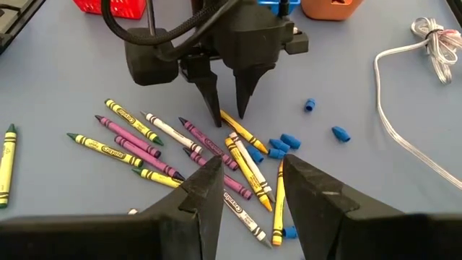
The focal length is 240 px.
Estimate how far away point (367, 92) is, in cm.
33.4
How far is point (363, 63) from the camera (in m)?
0.362
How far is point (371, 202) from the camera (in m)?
0.064
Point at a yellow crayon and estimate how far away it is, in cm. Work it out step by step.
Location: (232, 146)
Edges: (227, 138), (270, 211)
Apparent size = sqrt((270 - 227)^2 + (211 - 138)^2) = 85 px
Real size: about 9.2 cm
Depth = focal length * real size / apparent size = 240 * 9.2 / 85 = 26.0 cm
